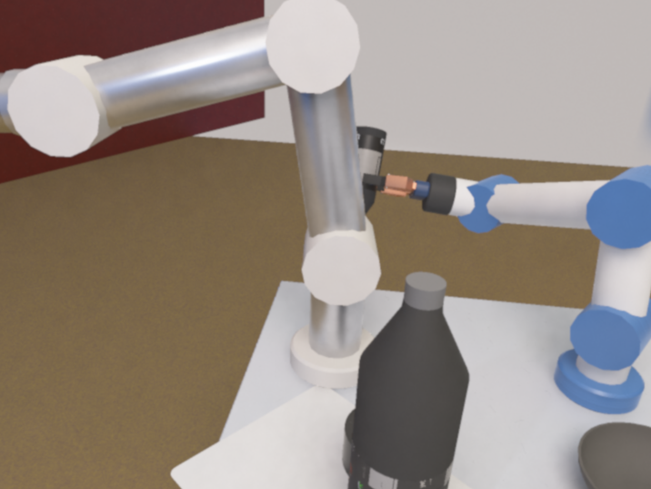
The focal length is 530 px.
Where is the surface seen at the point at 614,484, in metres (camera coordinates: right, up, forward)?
(0.334, -0.278, 0.617)

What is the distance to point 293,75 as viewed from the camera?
58.7 centimetres

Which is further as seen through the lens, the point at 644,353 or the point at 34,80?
the point at 644,353

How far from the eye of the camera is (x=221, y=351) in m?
2.025

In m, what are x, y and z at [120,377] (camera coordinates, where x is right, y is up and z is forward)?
(-0.719, -0.466, 1.862)

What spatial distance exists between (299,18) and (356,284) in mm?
323

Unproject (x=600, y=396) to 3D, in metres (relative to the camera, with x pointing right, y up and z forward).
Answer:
(0.372, -0.205, 0.722)

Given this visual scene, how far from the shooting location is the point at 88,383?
5.981 feet

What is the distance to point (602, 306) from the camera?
2.322ft

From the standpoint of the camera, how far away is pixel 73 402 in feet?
5.690

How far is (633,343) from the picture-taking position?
0.681m

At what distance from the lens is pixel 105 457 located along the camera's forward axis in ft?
5.038

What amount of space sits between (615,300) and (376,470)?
44.2 centimetres

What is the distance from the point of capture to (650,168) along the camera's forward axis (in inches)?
26.85

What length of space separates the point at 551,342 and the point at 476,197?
0.896 feet

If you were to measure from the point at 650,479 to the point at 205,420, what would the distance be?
1.341 m

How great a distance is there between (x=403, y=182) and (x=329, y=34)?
0.381 metres

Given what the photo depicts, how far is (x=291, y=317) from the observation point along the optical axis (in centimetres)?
92.0

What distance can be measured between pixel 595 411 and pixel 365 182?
49.6 cm
